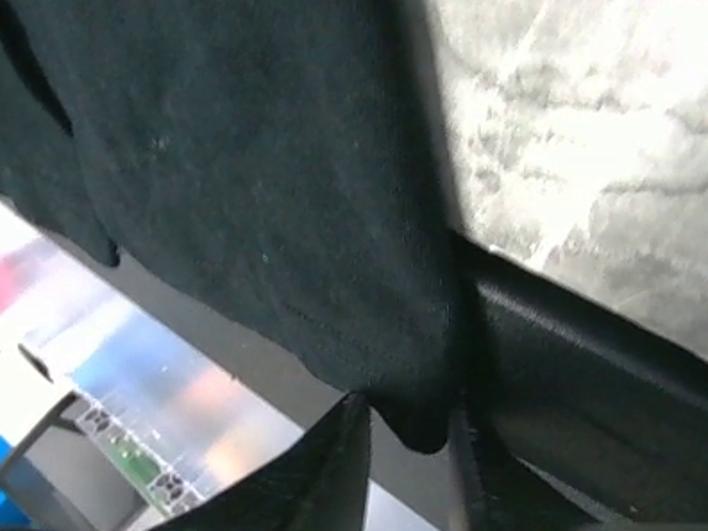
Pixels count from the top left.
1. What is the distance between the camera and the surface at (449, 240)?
11.3 cm.
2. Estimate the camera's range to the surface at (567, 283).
10.0 cm.
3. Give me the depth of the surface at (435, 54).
9.1 cm.
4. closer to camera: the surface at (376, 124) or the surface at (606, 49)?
The surface at (606, 49).
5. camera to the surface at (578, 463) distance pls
12.7 cm.
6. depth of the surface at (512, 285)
10.9 cm.
